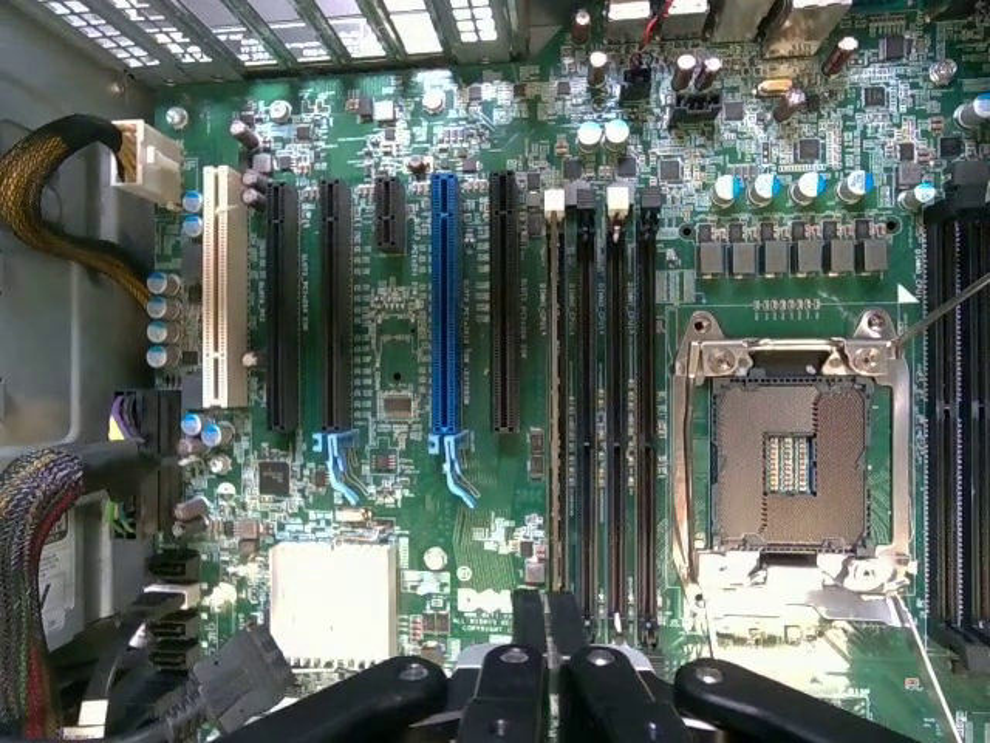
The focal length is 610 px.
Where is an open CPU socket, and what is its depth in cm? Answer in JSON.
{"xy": [792, 455], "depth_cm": 20.5}
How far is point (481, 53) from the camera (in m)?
0.215
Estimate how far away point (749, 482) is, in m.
0.205
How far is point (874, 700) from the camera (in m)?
0.202
